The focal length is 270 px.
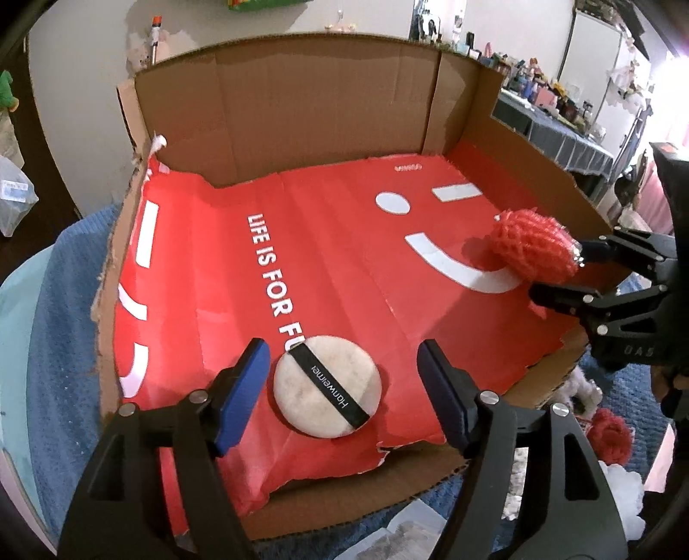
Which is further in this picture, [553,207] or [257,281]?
[553,207]

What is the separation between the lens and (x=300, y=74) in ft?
0.566

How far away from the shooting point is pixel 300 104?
197 mm

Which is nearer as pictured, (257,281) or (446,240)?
(257,281)

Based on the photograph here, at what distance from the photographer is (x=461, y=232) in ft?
0.707

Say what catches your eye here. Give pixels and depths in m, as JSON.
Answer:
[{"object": "round white powder puff", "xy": [327, 387], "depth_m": 0.122}]

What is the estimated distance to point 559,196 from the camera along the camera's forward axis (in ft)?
0.622

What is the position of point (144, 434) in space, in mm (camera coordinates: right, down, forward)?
(-62, 49, 54)

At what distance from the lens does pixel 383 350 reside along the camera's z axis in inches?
5.72

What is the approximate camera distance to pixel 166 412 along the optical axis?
6.6 cm

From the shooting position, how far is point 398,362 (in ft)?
0.463

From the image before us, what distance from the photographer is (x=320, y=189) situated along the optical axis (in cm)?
23.1

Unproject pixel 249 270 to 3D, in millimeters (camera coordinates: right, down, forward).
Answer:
(-63, -3, 174)

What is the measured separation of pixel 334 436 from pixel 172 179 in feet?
0.724

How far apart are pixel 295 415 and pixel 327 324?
0.058 metres

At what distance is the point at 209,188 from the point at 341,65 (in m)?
0.161

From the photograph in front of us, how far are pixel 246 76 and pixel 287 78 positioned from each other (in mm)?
35

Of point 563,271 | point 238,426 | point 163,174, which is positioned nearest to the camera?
point 238,426
